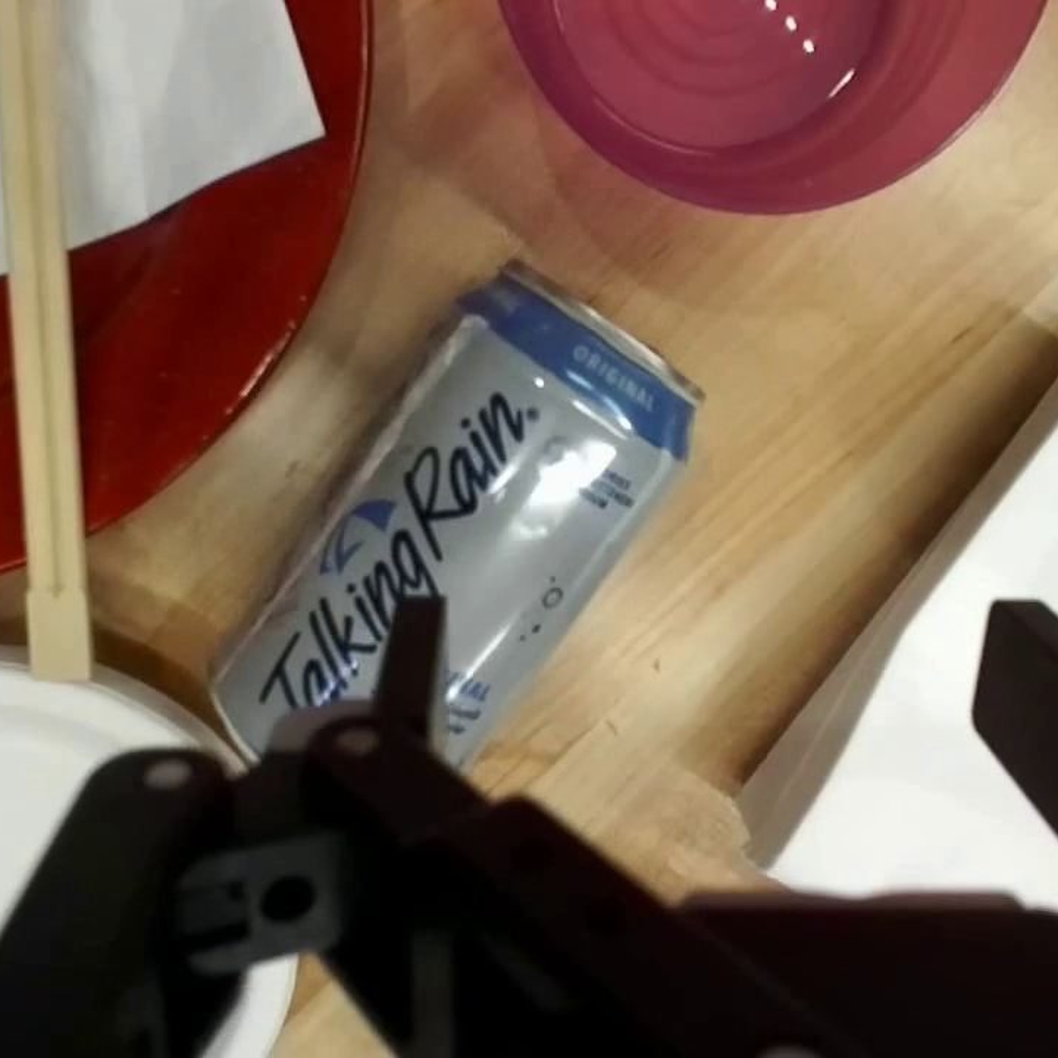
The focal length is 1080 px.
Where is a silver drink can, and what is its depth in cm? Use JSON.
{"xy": [516, 472], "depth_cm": 21.5}
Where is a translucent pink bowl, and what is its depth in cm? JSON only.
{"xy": [764, 105], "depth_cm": 26.2}
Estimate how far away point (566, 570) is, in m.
0.222
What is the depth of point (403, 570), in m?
0.222
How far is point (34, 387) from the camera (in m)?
0.240
